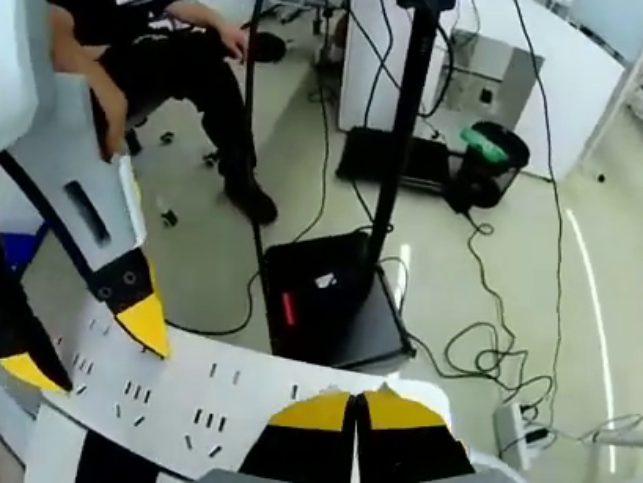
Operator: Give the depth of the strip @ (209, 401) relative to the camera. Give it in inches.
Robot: 5.4 inches.
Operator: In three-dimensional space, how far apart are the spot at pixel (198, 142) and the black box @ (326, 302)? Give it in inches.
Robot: 40.2 inches.
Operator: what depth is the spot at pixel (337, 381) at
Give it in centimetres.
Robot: 14.9 centimetres.
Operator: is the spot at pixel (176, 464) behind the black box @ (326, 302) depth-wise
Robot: No.
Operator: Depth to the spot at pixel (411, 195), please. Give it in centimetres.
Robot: 131.8 centimetres.
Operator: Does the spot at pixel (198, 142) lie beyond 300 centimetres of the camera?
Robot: No.
